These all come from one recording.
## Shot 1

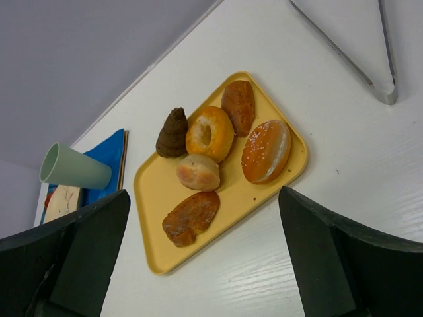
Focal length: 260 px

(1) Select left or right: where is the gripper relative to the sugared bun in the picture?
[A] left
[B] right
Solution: [A] left
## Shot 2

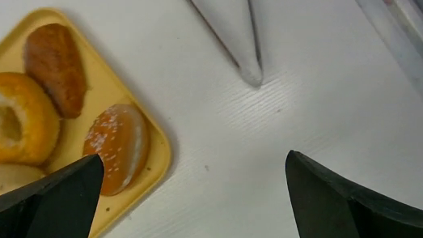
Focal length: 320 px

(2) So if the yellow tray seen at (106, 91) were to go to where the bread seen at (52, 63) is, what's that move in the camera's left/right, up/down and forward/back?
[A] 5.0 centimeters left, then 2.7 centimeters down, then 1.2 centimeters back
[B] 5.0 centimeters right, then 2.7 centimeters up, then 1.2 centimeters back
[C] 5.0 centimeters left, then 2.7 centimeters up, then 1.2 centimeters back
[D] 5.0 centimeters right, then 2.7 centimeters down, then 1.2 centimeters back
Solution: [C] 5.0 centimeters left, then 2.7 centimeters up, then 1.2 centimeters back
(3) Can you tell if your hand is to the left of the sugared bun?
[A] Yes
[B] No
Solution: [B] No
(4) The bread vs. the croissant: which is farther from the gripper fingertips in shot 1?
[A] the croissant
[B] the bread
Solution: [A] the croissant
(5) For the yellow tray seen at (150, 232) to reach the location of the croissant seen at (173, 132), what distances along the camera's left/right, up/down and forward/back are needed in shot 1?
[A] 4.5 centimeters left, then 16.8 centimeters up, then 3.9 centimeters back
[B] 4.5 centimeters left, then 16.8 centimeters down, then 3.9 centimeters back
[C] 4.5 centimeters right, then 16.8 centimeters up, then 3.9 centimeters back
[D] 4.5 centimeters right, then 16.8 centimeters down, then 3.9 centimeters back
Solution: [C] 4.5 centimeters right, then 16.8 centimeters up, then 3.9 centimeters back
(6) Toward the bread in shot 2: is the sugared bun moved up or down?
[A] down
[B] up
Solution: [B] up
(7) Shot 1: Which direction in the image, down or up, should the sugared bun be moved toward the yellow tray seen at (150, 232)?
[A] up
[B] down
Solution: [B] down
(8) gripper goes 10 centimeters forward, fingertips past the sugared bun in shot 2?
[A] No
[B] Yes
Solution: [B] Yes
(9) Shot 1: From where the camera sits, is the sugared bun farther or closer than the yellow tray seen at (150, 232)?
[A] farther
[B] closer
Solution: [B] closer
